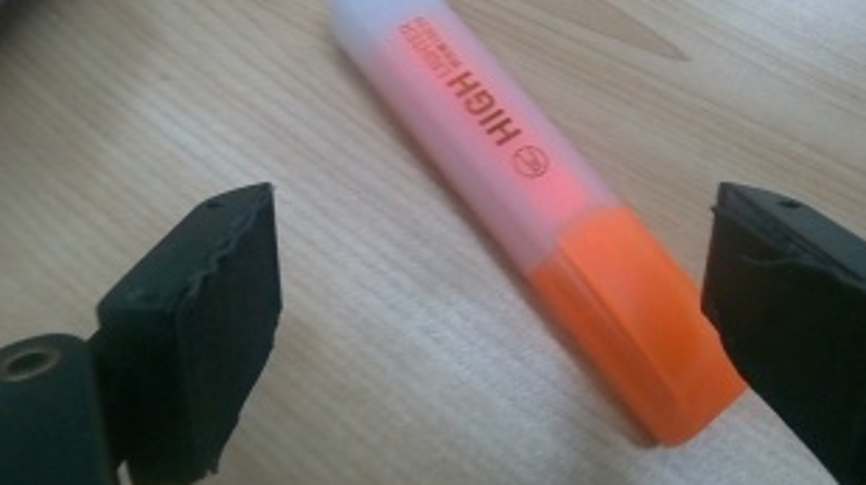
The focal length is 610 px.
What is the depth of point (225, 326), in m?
0.074
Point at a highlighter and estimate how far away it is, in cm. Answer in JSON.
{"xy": [620, 295], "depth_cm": 11.1}
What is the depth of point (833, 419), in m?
0.067
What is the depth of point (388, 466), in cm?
10.9
